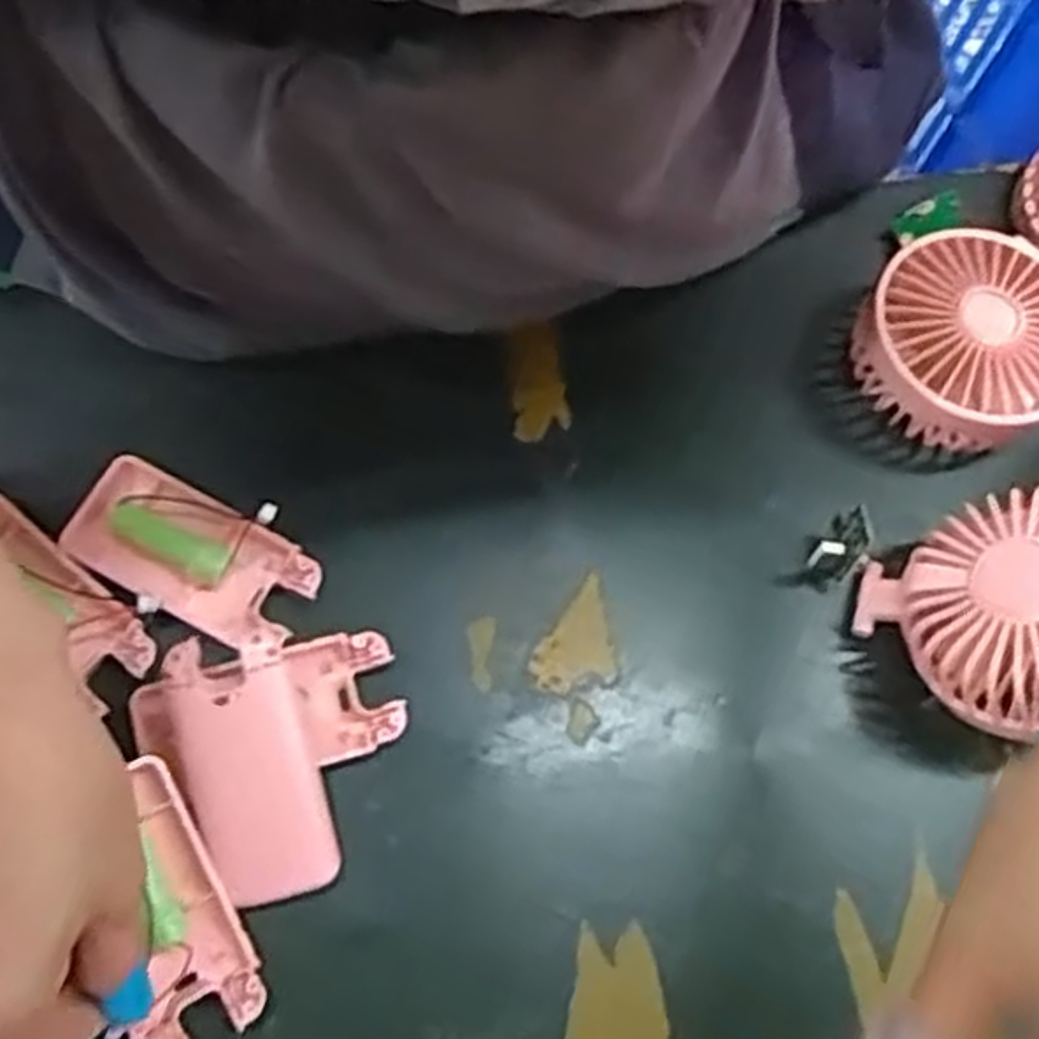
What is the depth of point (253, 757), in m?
0.38
